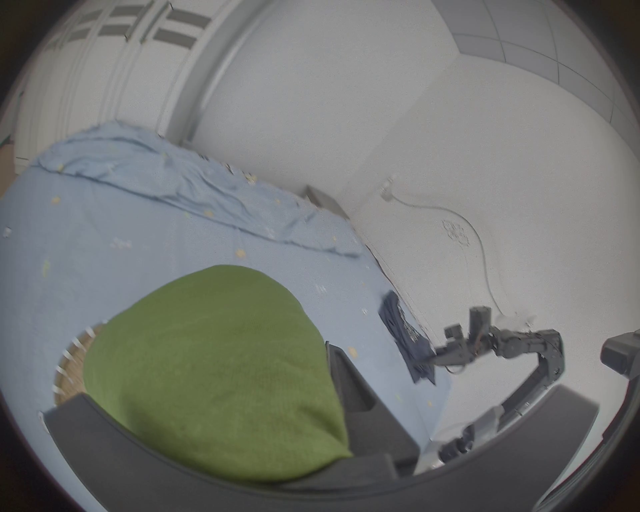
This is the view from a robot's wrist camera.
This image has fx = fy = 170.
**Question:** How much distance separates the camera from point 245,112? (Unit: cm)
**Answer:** about 103.2 centimeters

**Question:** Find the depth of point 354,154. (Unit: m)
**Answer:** about 1.630 meters

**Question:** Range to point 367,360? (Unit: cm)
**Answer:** about 49.7 centimeters

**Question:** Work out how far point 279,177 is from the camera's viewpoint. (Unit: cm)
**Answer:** about 154.8 centimeters

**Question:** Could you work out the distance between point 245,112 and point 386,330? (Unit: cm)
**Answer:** about 171.4 centimeters

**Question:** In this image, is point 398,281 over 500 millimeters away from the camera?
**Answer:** yes

